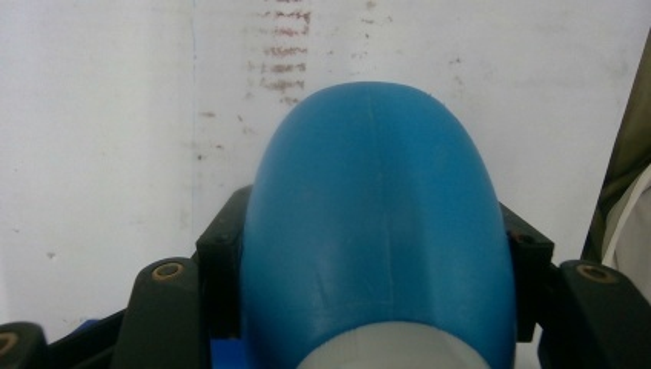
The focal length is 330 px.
distance from camera to the blue bottle located at <376, 231>: 6.9 cm
